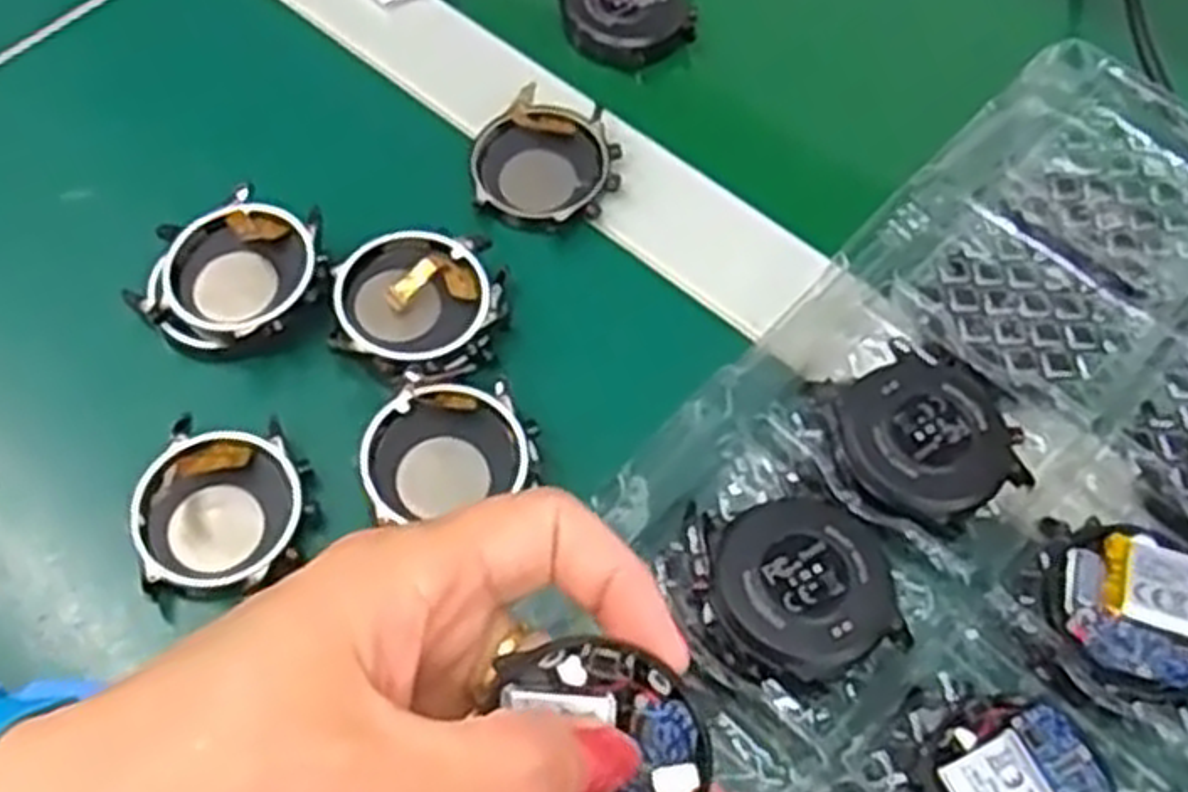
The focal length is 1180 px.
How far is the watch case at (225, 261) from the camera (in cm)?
34.9
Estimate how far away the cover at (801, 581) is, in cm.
29.3
